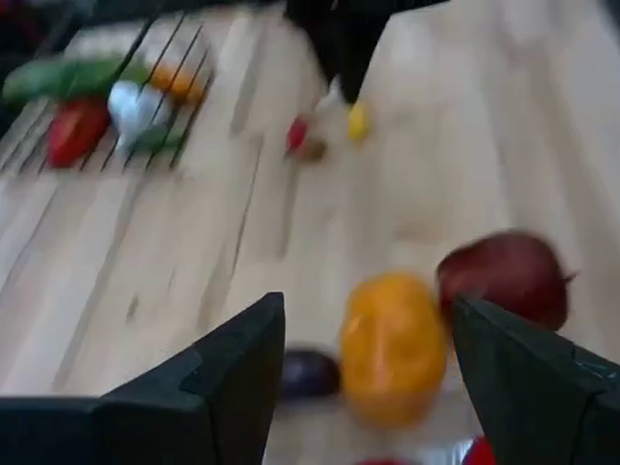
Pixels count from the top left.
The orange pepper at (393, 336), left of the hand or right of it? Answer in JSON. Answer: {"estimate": "right"}
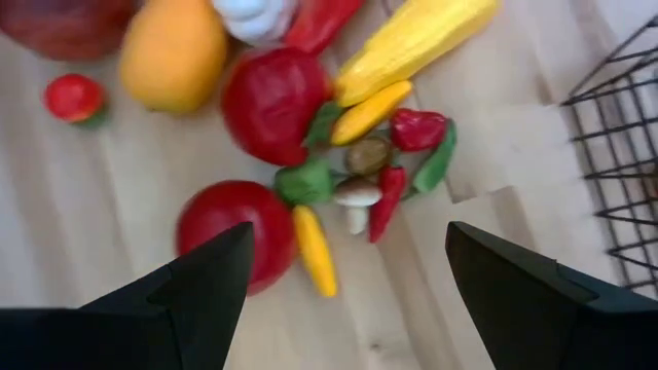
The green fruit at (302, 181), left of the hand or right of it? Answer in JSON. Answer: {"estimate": "left"}
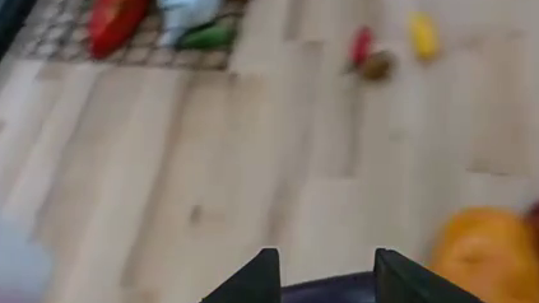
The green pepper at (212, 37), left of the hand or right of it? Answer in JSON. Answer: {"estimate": "left"}
